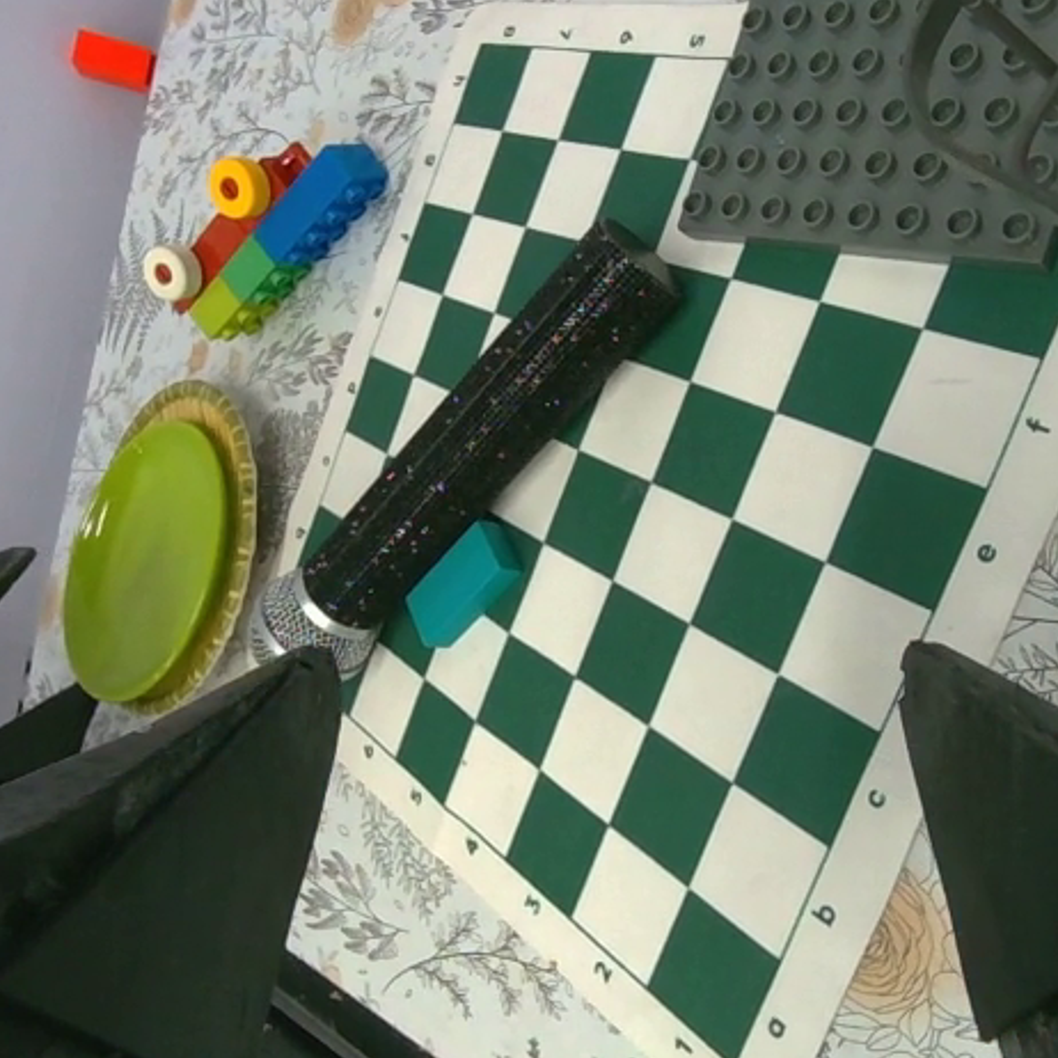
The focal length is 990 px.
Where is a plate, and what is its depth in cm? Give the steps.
Pixel: (152, 537)
Opposite edges: (114, 703), (179, 421)
Apparent size = sqrt((179 - 114)**2 + (703 - 421)**2) = 289 px
Real size ~ 15.3 cm
Distance from the camera = focal length * real size / apparent size = 990 * 15.3 / 289 = 52.4 cm
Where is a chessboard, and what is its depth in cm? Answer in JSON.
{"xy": [786, 511], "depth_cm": 30.9}
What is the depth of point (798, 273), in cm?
31.9
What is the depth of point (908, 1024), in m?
0.26
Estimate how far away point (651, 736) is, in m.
0.33
